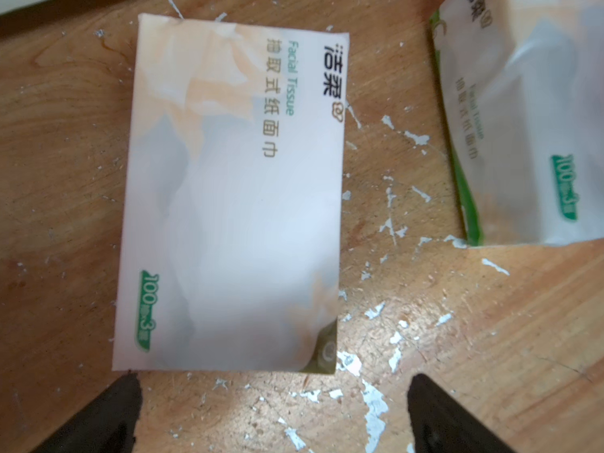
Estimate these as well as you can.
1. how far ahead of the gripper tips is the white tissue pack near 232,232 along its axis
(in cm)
2.7 cm ahead.
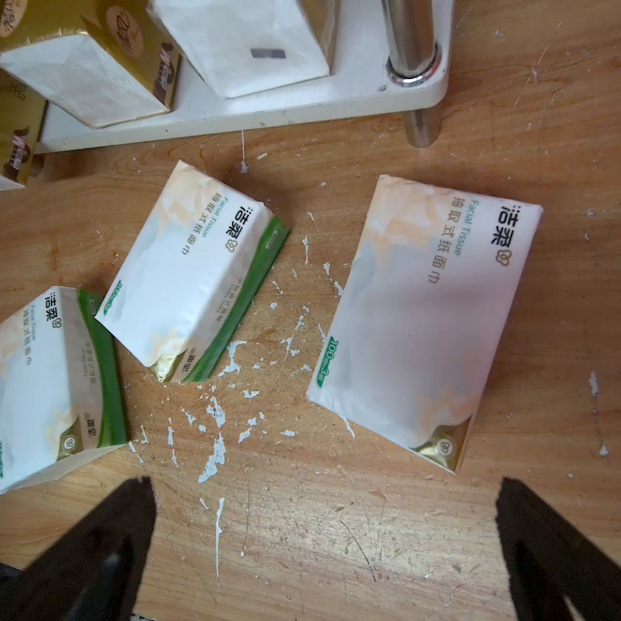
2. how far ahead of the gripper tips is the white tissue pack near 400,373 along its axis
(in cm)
8.4 cm ahead.
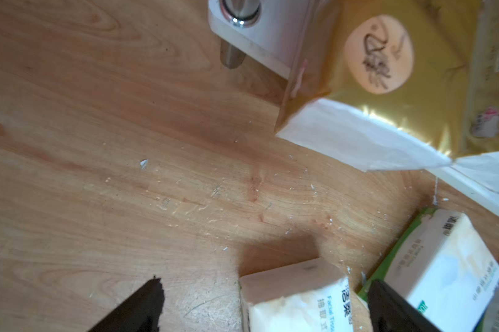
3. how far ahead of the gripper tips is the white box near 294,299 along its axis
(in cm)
3.9 cm ahead.
